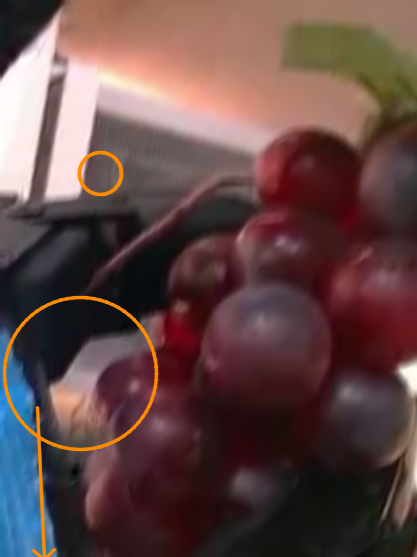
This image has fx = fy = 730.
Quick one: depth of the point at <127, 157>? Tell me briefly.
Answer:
The camera is 4.6 feet from the point at <127, 157>.
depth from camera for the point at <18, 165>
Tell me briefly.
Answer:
Somewhere near 3.4 feet.
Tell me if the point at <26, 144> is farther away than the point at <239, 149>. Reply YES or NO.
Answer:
NO.
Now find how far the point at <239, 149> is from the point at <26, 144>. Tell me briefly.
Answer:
I get 1.9 feet.
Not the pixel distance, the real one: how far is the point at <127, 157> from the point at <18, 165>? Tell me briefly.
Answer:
It's about 1.3 feet.
